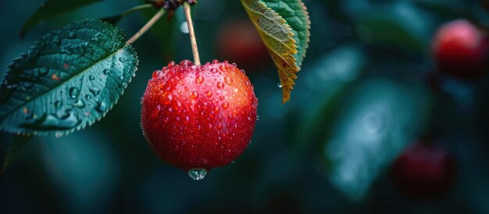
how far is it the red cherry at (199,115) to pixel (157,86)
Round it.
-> 1 cm.
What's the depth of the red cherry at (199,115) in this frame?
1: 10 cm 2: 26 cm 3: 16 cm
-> 3
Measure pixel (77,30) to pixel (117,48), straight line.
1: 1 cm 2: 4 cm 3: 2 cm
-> 1
